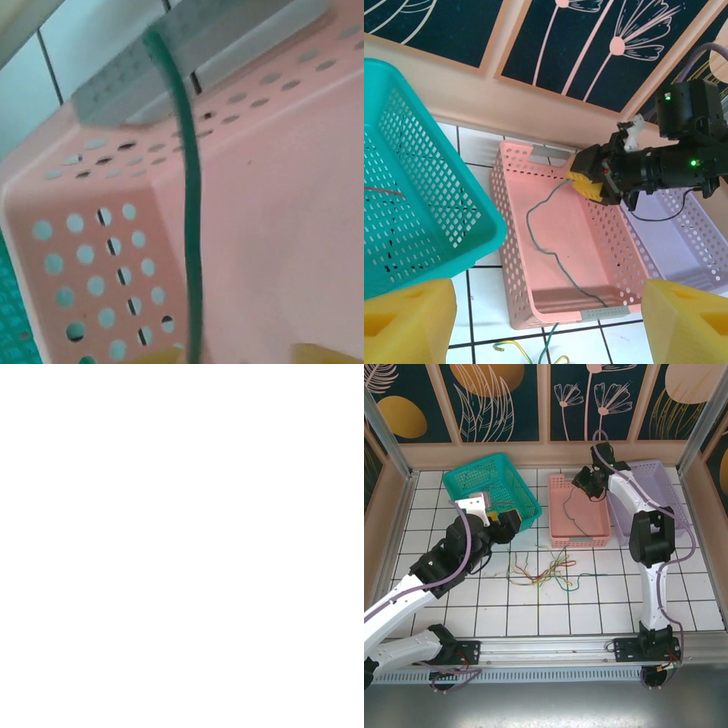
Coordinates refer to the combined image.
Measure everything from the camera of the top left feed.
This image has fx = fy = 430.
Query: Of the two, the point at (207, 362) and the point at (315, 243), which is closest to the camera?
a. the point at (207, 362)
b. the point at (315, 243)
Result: b
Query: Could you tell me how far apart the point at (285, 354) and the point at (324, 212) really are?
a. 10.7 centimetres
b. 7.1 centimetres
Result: b
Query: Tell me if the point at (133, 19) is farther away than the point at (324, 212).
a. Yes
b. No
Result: a
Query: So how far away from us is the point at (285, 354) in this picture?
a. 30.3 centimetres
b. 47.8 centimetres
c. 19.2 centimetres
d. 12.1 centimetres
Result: c
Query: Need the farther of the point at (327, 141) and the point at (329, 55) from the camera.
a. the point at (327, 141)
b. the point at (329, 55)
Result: a
